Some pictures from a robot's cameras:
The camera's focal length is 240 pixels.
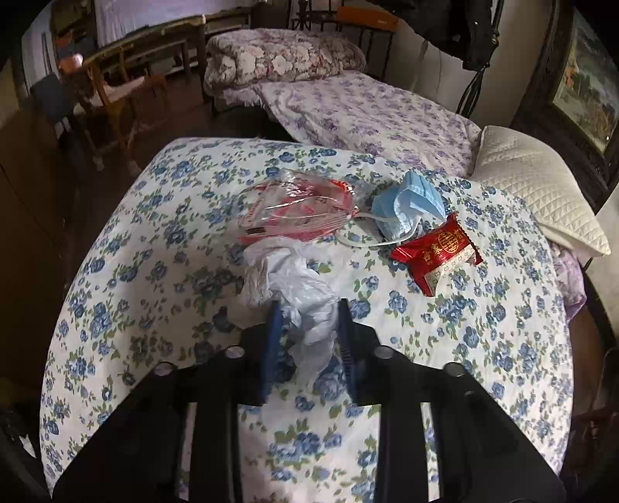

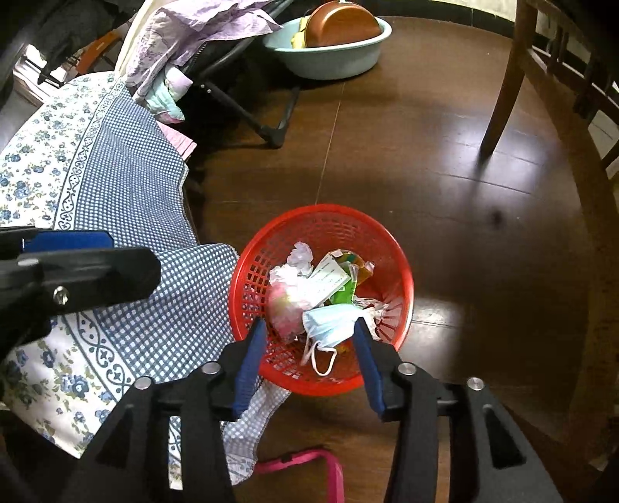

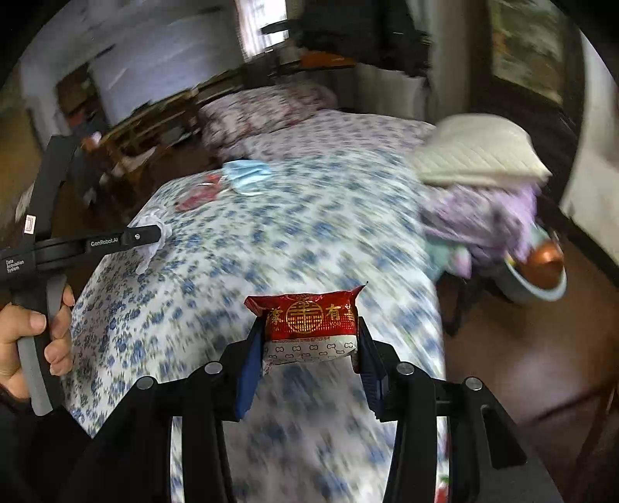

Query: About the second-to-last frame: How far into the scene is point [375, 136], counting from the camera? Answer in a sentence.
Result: I'd say 18.8 inches.
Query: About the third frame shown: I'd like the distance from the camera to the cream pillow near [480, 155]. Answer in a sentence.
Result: Its depth is about 14.1 inches.
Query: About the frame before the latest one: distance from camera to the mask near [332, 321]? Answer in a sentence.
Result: The mask near [332, 321] sits about 10.1 inches away.
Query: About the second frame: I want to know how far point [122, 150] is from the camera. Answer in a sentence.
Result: Point [122, 150] sits about 10.6 inches away.
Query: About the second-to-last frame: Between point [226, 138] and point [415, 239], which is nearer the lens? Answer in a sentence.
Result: Point [415, 239] is closest.
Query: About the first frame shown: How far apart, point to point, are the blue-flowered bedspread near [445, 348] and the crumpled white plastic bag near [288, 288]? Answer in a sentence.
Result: It comes to 4.2 inches.
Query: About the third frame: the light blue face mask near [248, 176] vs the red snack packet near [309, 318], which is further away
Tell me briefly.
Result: The light blue face mask, I'd say.
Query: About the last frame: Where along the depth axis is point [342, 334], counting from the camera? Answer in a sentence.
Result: That's 3.9 inches.
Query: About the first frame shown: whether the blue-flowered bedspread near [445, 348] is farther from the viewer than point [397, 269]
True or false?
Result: False.
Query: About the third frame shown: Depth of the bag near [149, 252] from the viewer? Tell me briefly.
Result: Depth: 8.4 inches.
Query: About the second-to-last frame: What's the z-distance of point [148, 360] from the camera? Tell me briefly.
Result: 5.5 inches from the camera.
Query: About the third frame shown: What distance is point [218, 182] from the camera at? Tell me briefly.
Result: Estimated at 13.2 inches.
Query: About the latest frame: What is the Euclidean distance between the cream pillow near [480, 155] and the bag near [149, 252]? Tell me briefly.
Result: Looks like 22.8 inches.
